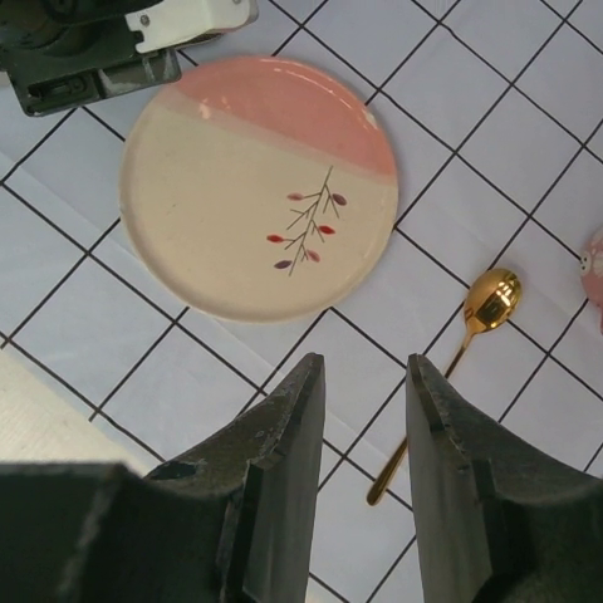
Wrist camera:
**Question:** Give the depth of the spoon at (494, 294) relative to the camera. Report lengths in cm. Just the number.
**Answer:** 42.0

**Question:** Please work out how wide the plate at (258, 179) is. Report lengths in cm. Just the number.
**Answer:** 20.8

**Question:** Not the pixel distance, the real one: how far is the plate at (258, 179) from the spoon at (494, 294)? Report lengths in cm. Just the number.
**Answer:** 20.3

